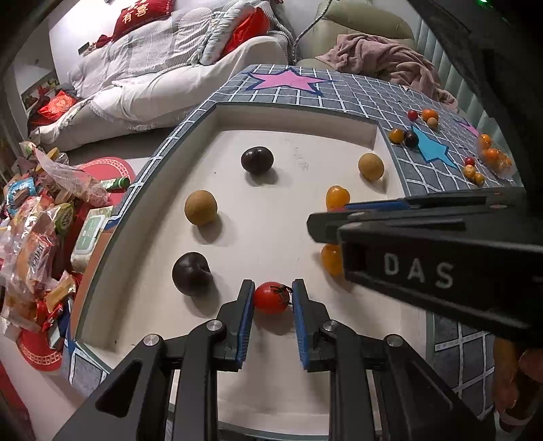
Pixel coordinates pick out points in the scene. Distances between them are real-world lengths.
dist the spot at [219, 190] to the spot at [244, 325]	5.1 inches.
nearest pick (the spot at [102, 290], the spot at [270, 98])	The spot at [102, 290].
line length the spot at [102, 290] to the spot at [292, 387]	5.4 inches.
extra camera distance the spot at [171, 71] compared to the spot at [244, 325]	29.9 inches.
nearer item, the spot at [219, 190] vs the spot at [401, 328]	The spot at [401, 328].
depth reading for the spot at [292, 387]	3.8 inches.
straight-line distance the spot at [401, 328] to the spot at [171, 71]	55.8 inches.
